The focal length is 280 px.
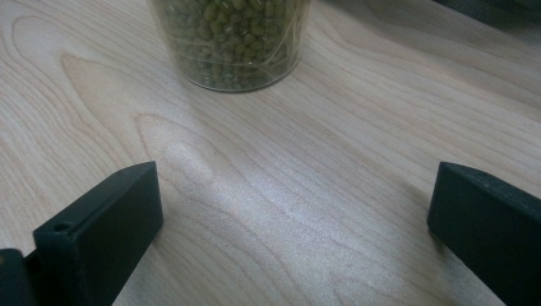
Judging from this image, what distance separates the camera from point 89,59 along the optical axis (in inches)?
5.84

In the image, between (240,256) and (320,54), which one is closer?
(240,256)

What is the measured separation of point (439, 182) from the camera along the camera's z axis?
8.4 cm

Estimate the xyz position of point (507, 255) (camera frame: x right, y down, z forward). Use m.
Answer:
(0.054, 0.023, 0.063)

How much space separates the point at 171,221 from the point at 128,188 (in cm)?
4.2

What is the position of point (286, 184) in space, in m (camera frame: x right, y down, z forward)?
(0.007, 0.012, 0.115)

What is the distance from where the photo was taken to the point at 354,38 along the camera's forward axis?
0.503 ft

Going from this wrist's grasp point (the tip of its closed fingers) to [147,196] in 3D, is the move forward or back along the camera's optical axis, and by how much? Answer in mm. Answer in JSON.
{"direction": "back", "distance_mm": 32}

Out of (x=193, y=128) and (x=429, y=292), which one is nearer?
(x=429, y=292)

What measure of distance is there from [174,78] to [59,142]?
2.35 inches

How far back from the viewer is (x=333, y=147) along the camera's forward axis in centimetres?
12.2

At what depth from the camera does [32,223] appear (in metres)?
0.11

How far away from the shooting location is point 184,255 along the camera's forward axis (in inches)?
4.04

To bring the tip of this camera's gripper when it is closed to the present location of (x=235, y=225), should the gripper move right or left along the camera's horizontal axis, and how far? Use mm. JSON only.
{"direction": "left", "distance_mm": 22}

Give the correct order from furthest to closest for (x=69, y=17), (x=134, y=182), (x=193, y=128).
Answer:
(x=69, y=17) → (x=193, y=128) → (x=134, y=182)

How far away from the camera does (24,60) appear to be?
15.0cm

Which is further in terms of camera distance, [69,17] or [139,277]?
[69,17]

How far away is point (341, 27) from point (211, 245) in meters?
0.14

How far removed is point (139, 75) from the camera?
5.60 inches

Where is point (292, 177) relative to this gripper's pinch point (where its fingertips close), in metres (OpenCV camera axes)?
(0.001, 0.002, 0.004)

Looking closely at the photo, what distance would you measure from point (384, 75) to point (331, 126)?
4.3cm

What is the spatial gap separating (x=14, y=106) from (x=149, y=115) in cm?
6.8

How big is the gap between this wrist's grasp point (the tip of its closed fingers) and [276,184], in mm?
8

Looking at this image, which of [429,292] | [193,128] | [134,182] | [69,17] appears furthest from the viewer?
[69,17]

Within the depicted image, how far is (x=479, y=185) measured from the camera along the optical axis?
0.07 m

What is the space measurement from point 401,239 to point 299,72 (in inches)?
3.57

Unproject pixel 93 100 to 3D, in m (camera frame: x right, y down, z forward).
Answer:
(-0.087, -0.027, 0.136)
